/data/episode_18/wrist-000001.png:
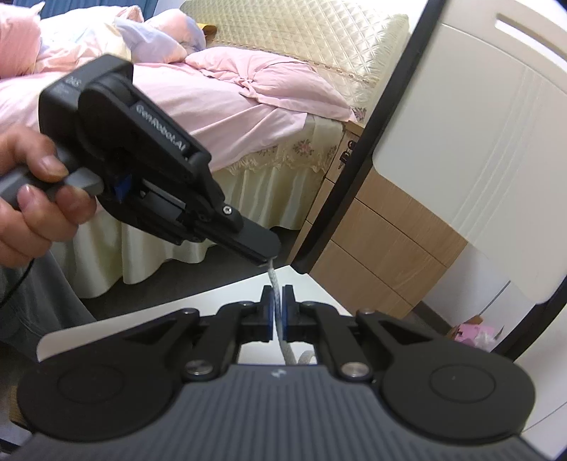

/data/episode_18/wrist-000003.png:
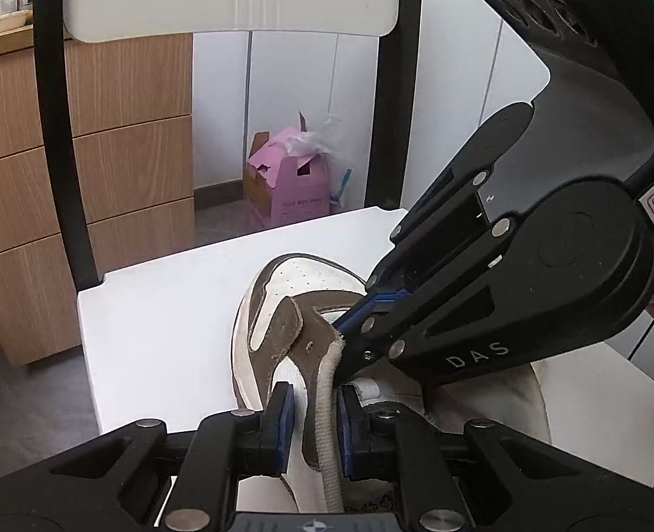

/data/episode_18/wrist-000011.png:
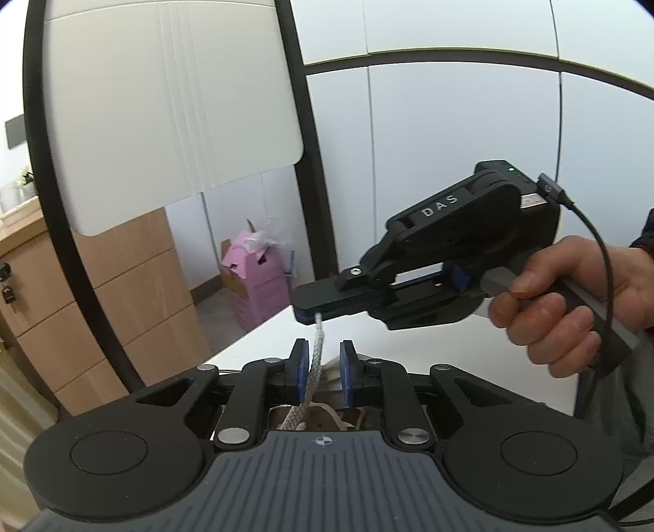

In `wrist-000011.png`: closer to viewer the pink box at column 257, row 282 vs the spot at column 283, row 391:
The spot at column 283, row 391
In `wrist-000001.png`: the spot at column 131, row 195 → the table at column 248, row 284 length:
21.5 cm
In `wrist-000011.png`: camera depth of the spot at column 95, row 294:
21.9 cm
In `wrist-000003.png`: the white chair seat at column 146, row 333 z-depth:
27.8 cm
